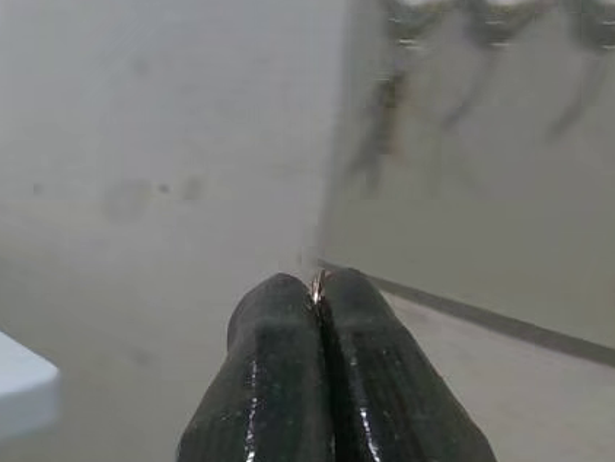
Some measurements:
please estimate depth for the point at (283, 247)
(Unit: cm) approx. 47.1 centimetres
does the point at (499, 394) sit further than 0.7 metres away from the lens no
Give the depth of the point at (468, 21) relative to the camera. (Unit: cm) approx. 37.7 centimetres
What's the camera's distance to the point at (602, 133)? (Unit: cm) approx. 33.9 centimetres
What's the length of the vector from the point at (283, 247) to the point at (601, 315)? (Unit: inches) approx. 8.9 inches
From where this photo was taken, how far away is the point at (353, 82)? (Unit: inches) approx. 16.8 inches
